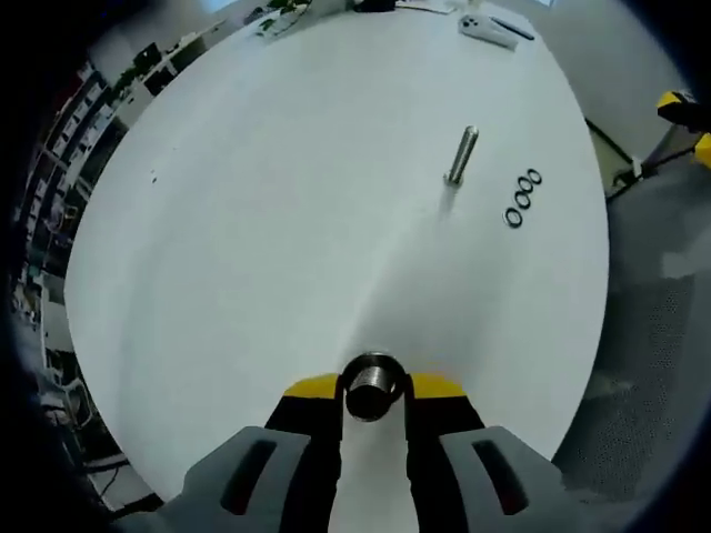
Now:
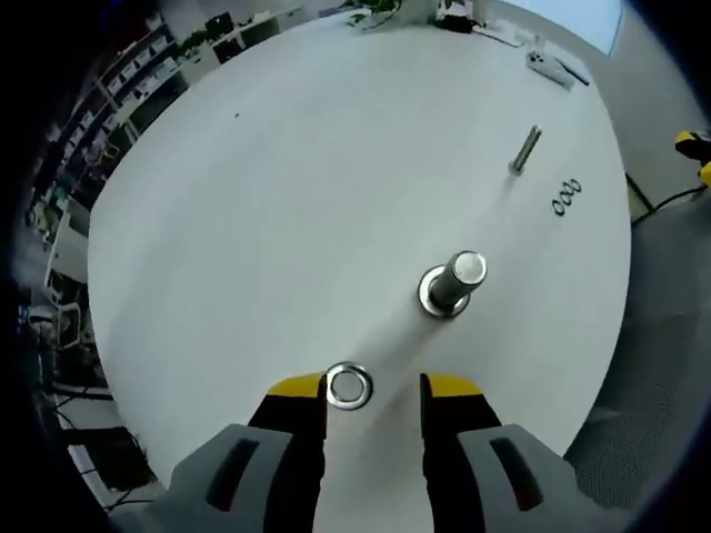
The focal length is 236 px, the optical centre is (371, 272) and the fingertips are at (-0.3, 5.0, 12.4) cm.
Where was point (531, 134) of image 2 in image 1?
[465, 138]
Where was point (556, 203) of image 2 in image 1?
[510, 212]
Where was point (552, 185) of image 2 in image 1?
[505, 186]
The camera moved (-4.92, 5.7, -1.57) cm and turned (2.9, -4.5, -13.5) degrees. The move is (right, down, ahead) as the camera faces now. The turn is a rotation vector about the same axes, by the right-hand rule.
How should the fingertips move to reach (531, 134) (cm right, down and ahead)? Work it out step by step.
Match in image 1: (465, 138)
Lens distortion: too large to triangulate
Estimated depth ~ 14.7 cm
Right of the camera ~ 14.3 cm
Down from the camera ~ -12.2 cm
Offset = (right, down, depth) - fingertips = (14.3, -12.2, 14.7) - (-0.3, 5.0, 12.4) = (14.6, -17.2, 2.3) cm
Between the fingers? no
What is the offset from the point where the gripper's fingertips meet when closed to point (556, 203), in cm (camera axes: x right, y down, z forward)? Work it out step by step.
Match in image 1: (510, 212)
Lens distortion: too large to triangulate
Estimated depth ~ 18.5 cm
Right of the camera ~ 19.5 cm
Down from the camera ~ -7.2 cm
Offset = (right, down, depth) - fingertips = (19.5, -7.2, 18.5) - (-0.3, 5.0, 12.4) = (19.8, -12.2, 6.1) cm
Between the fingers? no
